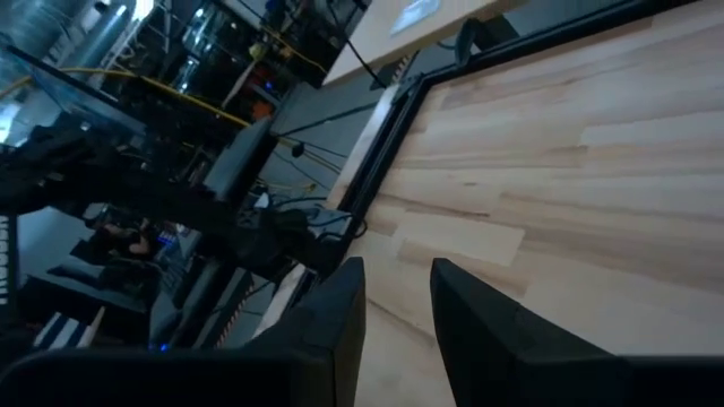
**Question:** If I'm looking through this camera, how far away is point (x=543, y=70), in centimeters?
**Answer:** Depth: 45.3 centimeters.

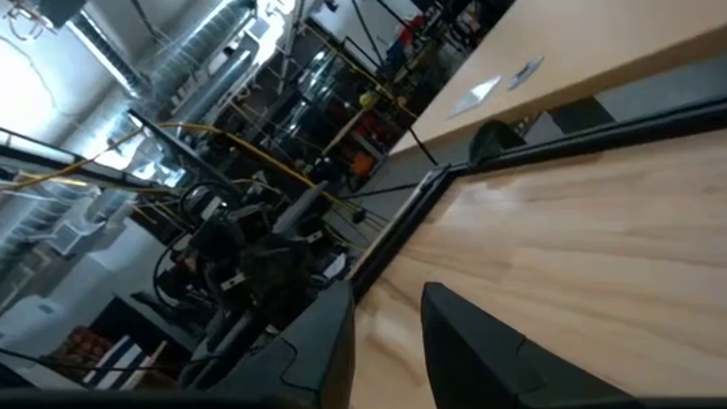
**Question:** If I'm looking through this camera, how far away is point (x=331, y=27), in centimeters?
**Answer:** Depth: 538.8 centimeters.

